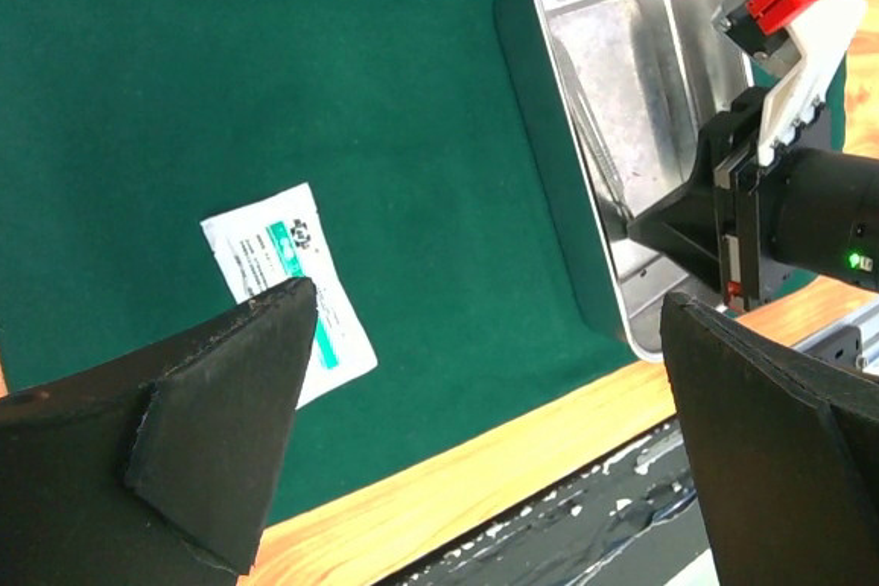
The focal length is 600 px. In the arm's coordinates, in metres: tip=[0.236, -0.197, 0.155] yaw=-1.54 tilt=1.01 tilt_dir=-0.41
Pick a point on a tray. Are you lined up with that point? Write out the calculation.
Tray: pixel (519, 23)
Going straight down, the gripper lands at: (311, 264)
Error right in the image ≈ 0.094 m
Error up in the image ≈ 0.121 m
Image right, in the arm's axes = (cos(yaw), sin(yaw)) = (cos(-1.54), sin(-1.54)) = (0.031, -1.000)
Image up, in the arm's axes = (-sin(yaw), cos(yaw)) = (1.000, 0.031)
Move = error right · image right + error up · image up = 0.094 · (0.031, -1.000) + 0.121 · (1.000, 0.031) = (0.124, -0.090) m
New position = tip + move = (0.236, -0.197) + (0.124, -0.090) = (0.360, -0.287) m
Length of the move = √(0.124² + (-0.090)²) = 0.153 m
Lined up (within 0.02 m)? 0.153 ≥ 0.02, so no
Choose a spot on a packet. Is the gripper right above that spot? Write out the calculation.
Packet: pixel (330, 288)
Going straight down, the gripper lands at: (311, 264)
Error right in the image ≈ 0.010 m
Error up in the image ≈ -0.011 m
Image right, in the arm's axes = (cos(yaw), sin(yaw)) = (cos(-1.54), sin(-1.54)) = (0.031, -1.000)
Image up, in the arm's axes = (-sin(yaw), cos(yaw)) = (1.000, 0.031)
Move = error right · image right + error up · image up = 0.010 · (0.031, -1.000) + (-0.011) · (1.000, 0.031) = (-0.011, -0.010) m
New position = tip + move = (0.236, -0.197) + (-0.011, -0.010) = (0.225, -0.207) m
Length of the move = √((-0.011)² + (-0.010)²) = 0.015 m
Lined up (within 0.02 m)? 0.015 < 0.02, so yes
